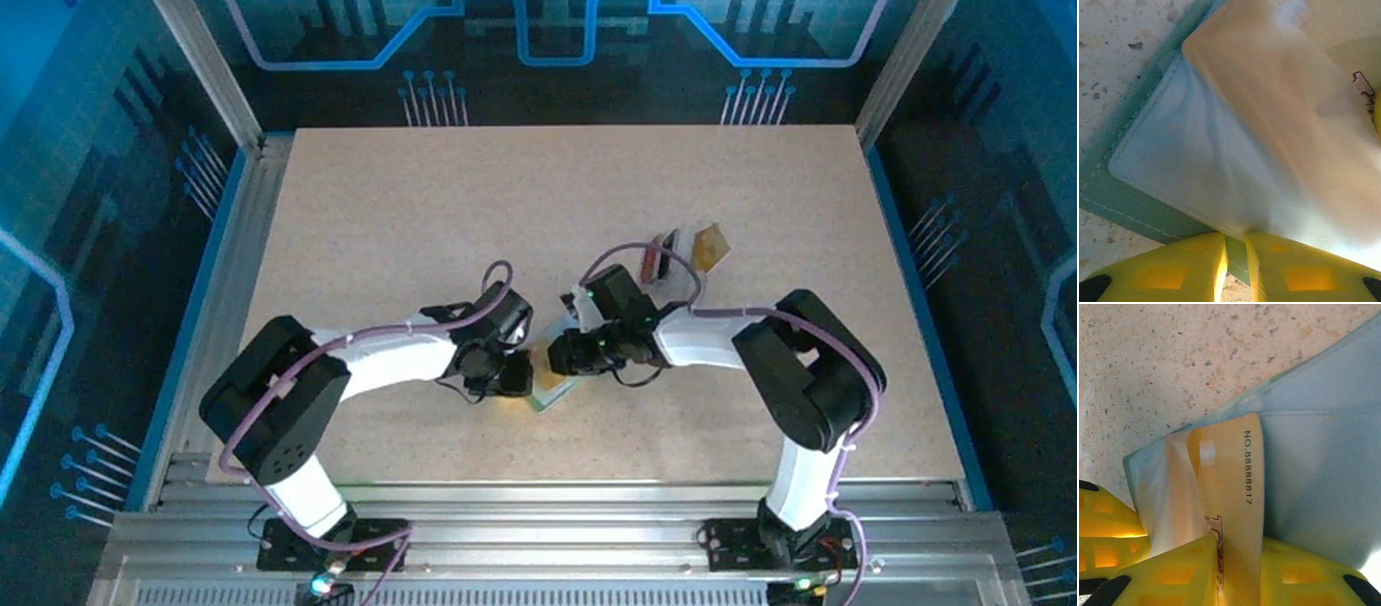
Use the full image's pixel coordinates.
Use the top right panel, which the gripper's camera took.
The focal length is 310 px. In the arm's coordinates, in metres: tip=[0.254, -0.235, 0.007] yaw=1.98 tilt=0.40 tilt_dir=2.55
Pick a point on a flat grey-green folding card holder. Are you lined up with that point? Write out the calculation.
Flat grey-green folding card holder: pixel (1149, 210)
Spot straight below the gripper: (1235, 244)
Error right in the picture ≈ -0.025 m
Error up in the picture ≈ 0.015 m
Picture right, in the arm's axes = (cos(yaw), sin(yaw)) = (cos(1.98), sin(1.98)) = (-0.398, 0.917)
Picture up, in the arm's axes = (-sin(yaw), cos(yaw)) = (-0.917, -0.398)
Move = error right × picture right + error up × picture up = -0.025 × (-0.398, 0.917) + 0.015 × (-0.917, -0.398) = (-0.004, -0.029) m
Target = tip + move = (0.254, -0.235) + (-0.004, -0.029) = (0.250, -0.264) m
Distance to move = √((-0.004)² + (-0.029)²) = 0.029 m
Lined up (within 0.02 m)? 0.029 ≥ 0.02, so no
